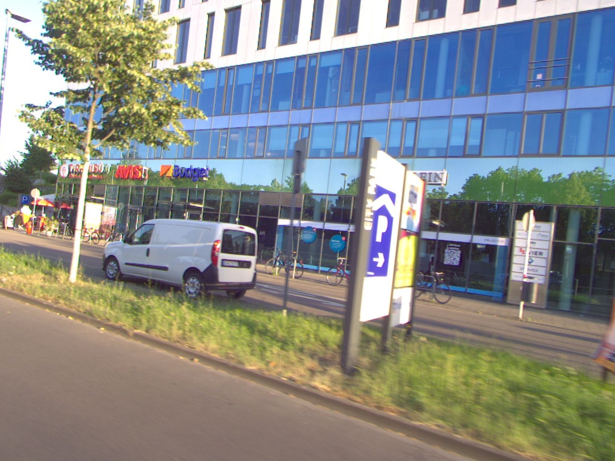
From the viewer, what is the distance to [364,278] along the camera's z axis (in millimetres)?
5382

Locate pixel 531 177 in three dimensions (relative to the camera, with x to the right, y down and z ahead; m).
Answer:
(8.48, -1.90, 16.63)

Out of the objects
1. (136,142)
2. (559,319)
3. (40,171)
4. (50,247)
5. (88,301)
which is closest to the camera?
(88,301)

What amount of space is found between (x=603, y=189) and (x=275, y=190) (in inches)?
547

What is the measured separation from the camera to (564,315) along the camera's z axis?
15.3m

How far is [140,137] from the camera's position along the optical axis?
9403 mm

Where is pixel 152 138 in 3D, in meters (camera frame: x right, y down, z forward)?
(-3.30, -1.87, 8.91)

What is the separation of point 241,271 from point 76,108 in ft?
17.0

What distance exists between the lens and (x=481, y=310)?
14.2 m

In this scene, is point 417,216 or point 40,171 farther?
point 40,171

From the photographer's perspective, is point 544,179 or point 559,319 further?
point 544,179

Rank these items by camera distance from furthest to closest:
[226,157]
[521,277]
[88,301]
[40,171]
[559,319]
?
[40,171] → [226,157] → [521,277] → [559,319] → [88,301]

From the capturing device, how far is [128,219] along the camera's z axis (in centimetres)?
2785

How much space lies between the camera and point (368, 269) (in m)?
5.71

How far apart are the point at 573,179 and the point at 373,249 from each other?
13.6 meters

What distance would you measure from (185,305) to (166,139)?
12.2 ft

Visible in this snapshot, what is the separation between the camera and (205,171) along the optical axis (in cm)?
2437

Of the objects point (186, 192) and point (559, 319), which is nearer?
point (559, 319)

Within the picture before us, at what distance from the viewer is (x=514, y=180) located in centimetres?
1695

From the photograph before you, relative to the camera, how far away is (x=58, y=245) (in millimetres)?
22792

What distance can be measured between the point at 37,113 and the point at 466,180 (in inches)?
597

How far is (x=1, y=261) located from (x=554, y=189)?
1819cm

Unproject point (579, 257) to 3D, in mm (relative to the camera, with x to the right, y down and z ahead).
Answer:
(9731, 964, 15696)
